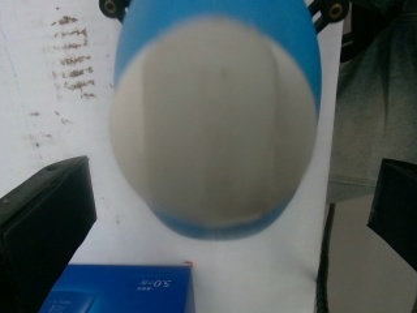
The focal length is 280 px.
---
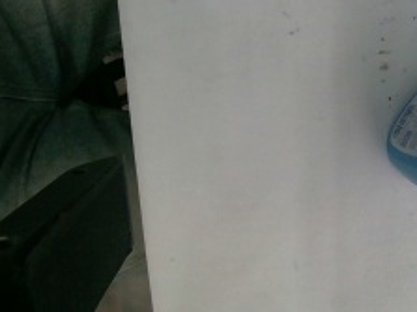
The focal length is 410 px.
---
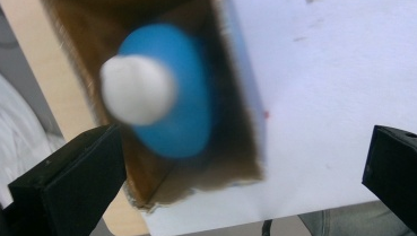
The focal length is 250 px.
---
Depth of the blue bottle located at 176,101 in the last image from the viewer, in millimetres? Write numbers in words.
one hundred thirty-one millimetres

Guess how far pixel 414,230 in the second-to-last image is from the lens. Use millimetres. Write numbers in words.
two hundred eighty millimetres

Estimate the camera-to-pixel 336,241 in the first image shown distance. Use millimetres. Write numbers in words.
one thousand eighty millimetres

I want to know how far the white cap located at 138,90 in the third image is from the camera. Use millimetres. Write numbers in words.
one hundred eleven millimetres

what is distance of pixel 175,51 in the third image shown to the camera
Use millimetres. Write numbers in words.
one hundred thirty-seven millimetres

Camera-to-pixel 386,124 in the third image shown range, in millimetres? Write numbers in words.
two hundred seventy-five millimetres

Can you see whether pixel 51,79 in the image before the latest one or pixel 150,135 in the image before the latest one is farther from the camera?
pixel 51,79 in the image before the latest one

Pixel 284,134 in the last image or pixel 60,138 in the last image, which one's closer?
pixel 284,134 in the last image

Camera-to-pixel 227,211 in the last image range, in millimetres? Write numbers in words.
three hundred forty-three millimetres

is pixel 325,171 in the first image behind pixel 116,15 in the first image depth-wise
yes

